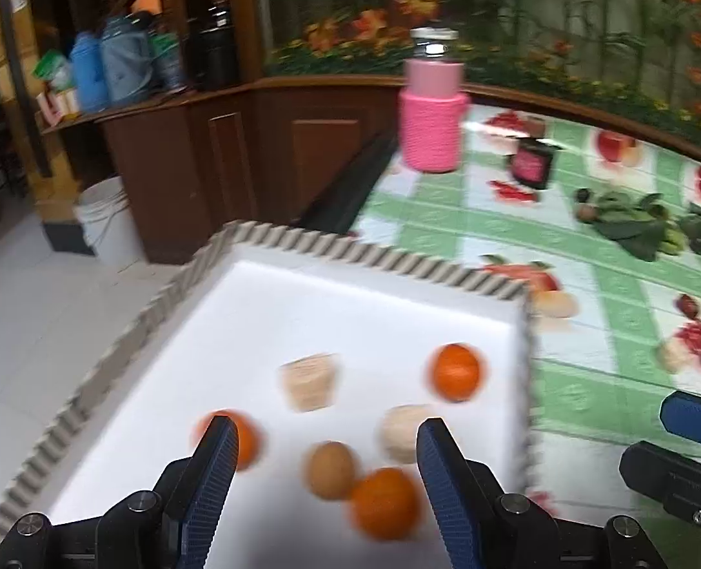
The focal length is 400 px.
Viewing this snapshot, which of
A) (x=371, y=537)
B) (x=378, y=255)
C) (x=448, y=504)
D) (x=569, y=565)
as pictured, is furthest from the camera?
(x=378, y=255)

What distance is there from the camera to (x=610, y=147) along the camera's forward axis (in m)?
0.521

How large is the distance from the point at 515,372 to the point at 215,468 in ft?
0.636

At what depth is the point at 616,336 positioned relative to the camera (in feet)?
0.878

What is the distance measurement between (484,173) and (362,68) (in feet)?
2.965

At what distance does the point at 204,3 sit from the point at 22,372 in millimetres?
1591

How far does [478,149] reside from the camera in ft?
1.891

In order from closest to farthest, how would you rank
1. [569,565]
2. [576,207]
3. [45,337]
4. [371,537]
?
[569,565] → [371,537] → [576,207] → [45,337]

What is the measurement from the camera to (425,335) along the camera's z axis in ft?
0.845

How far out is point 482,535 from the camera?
6.5 cm

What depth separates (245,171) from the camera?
1438 mm

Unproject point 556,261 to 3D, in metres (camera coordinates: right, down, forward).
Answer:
(0.197, -0.026, 0.344)

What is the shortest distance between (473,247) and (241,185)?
127.5 centimetres

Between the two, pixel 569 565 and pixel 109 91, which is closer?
pixel 569 565

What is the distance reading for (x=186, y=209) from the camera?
4.727 feet

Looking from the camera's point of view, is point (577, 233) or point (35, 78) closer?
point (577, 233)

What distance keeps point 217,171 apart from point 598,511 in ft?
4.834

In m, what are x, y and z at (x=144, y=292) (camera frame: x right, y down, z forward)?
(-0.852, 0.017, 1.496)

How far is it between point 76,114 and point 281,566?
71.61 inches

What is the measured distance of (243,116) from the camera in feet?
4.276

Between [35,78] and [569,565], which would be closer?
[569,565]

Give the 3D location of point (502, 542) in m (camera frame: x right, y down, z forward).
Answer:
(0.032, 0.051, 0.064)

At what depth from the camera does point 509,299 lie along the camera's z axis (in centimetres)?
25.8
